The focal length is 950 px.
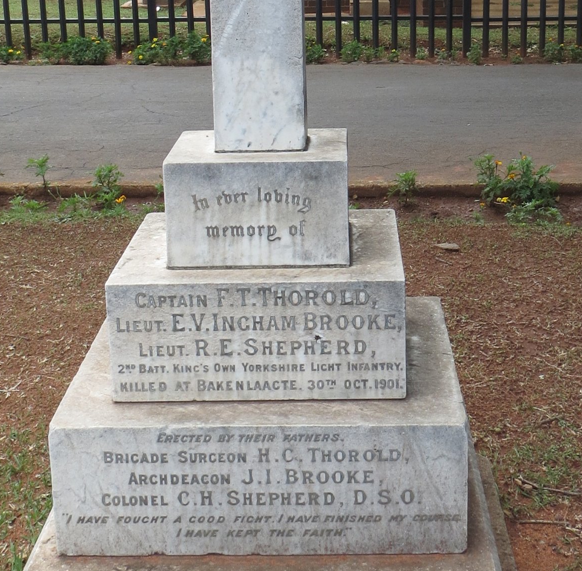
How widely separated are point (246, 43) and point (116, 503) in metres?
1.29

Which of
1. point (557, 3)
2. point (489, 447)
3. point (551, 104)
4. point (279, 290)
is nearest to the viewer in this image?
point (279, 290)

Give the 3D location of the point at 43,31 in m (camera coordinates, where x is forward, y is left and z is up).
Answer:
(12.06, 3.14, 3.22)

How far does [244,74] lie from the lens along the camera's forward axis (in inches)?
102

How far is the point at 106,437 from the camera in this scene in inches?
99.6

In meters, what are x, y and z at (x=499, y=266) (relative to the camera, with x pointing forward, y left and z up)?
(5.07, -1.11, 0.10)

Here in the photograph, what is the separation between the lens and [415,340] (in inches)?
118

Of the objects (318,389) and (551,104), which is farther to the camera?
(551,104)

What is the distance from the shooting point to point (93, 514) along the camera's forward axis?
102 inches

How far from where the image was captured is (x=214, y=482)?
2567 mm

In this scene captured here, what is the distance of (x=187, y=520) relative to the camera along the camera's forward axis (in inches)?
102

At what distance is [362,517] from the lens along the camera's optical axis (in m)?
2.58

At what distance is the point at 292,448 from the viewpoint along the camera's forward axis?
2526 mm

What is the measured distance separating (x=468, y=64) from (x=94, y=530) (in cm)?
978

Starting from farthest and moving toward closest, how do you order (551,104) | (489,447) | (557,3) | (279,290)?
(557,3) → (551,104) → (489,447) → (279,290)

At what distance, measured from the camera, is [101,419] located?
2565 millimetres

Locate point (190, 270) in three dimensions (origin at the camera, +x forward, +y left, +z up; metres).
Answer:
(2.65, 0.28, 0.04)

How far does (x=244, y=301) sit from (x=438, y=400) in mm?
598

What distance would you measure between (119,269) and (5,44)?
35.0 ft

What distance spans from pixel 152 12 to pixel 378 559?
10442 mm

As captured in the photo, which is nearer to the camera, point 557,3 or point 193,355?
point 193,355

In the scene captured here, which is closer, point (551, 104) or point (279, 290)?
point (279, 290)

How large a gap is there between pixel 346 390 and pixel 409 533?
1.38 ft
